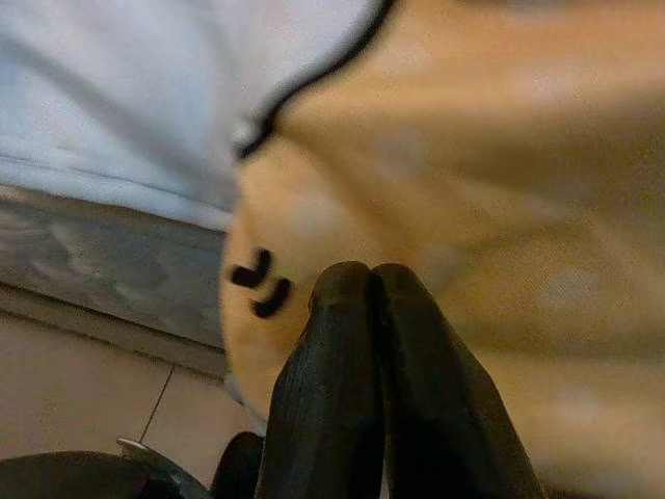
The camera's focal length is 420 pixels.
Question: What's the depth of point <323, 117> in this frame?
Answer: I'd estimate 99 millimeters.

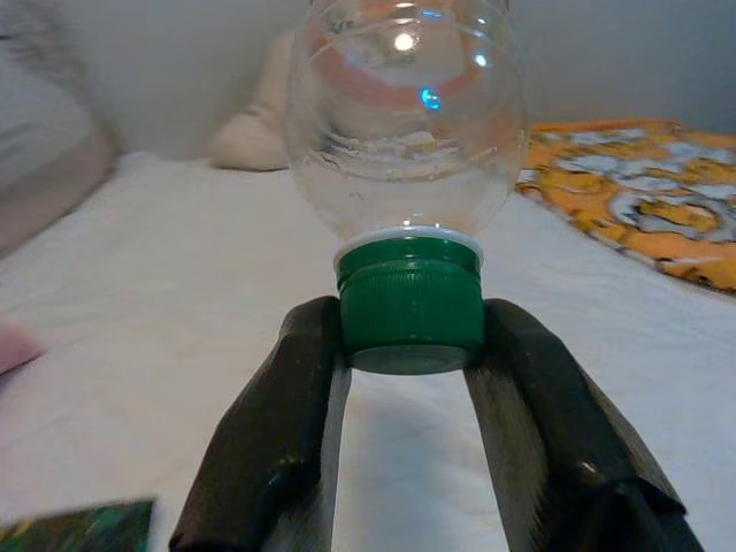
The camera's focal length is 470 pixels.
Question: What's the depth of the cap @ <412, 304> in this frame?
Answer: I'd estimate 80 millimeters.

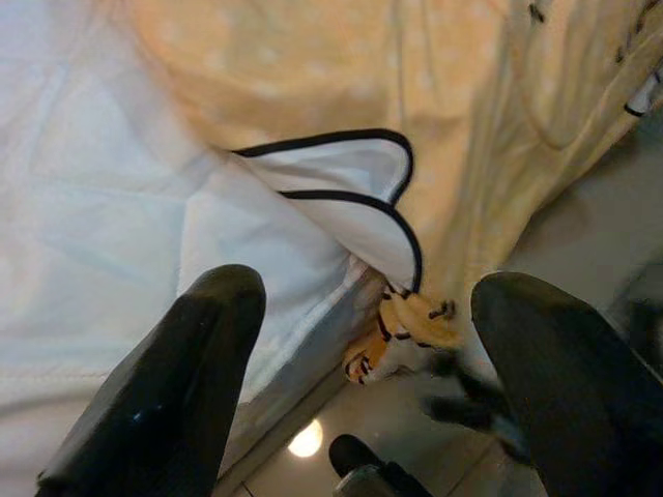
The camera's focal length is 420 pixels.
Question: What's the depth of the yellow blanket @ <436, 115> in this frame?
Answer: I'd estimate 239 millimeters.

